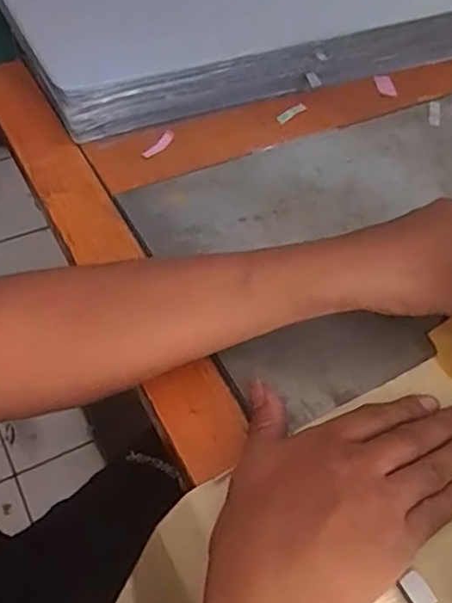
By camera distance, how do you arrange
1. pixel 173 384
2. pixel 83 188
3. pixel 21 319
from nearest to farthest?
pixel 21 319 < pixel 173 384 < pixel 83 188

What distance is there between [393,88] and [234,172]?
0.217 metres

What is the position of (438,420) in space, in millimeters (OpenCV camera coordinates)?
(129, 72, 379)

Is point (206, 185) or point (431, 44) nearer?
point (206, 185)

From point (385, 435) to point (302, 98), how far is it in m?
0.367

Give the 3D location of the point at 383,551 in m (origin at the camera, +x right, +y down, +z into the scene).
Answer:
(0.075, 0.120, 0.299)

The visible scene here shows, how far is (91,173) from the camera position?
0.514 m

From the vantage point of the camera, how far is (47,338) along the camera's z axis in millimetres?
352

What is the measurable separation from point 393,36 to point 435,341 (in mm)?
355

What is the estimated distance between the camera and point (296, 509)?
0.290m

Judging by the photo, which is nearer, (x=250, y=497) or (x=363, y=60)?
(x=250, y=497)

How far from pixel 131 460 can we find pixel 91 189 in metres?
0.255

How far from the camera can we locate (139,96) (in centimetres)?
53.1

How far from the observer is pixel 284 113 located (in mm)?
585

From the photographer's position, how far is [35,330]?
351 mm

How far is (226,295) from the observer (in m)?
0.370

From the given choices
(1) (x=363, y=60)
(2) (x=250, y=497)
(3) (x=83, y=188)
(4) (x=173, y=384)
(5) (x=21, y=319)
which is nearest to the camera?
(2) (x=250, y=497)

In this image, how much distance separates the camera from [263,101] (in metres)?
0.590

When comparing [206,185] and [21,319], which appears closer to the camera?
[21,319]

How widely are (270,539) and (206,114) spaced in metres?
0.413

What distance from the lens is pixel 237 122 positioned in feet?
1.862

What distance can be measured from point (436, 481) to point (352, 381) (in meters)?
0.082

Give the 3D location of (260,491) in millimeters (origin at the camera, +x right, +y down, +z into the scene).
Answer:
(17, 93, 305)
